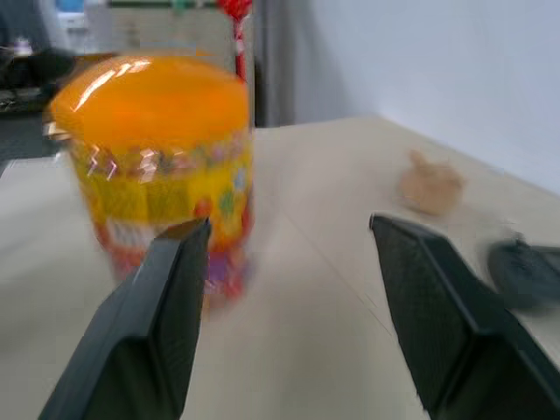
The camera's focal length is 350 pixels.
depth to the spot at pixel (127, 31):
951 mm
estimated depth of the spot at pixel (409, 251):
79 mm
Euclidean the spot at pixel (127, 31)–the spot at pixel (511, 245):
1029 mm
